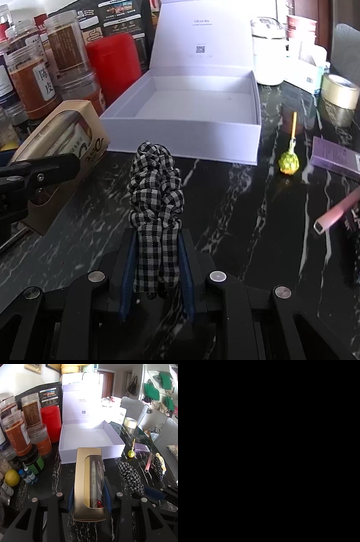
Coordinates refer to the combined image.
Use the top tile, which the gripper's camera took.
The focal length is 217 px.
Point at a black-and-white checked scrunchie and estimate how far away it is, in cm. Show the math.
Location: (156, 184)
Edges: (129, 221), (180, 218)
Size in the image = √((180 - 129)² + (221 - 218)²) = 51 px
True size ≈ 2.9 cm
Depth = focal length · true size / size in the image = 217 · 2.9 / 51 = 12.3 cm
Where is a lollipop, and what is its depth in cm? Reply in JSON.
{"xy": [288, 159], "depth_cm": 22.4}
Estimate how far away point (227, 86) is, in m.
0.403
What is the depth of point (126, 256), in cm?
8.8
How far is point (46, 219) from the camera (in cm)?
14.1
